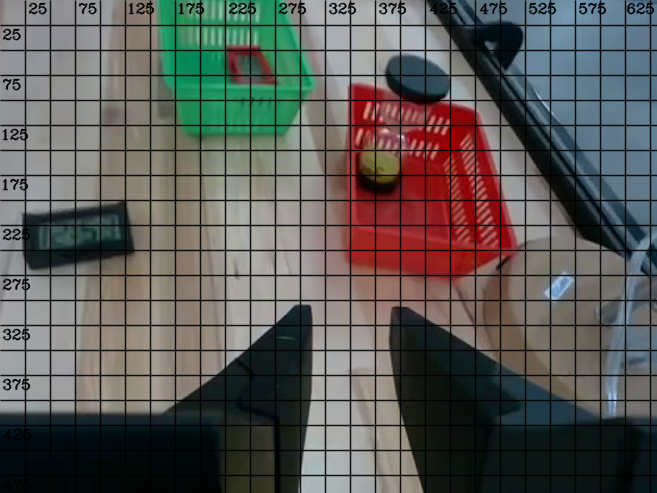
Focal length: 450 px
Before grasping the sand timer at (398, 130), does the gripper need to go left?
No.

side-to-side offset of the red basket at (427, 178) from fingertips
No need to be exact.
Right by 9 centimeters.

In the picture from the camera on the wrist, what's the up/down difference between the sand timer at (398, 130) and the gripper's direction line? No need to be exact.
Up by 2 centimeters.

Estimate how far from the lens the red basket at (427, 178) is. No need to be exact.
40 centimeters.

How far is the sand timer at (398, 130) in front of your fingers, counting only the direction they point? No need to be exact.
25 centimeters.

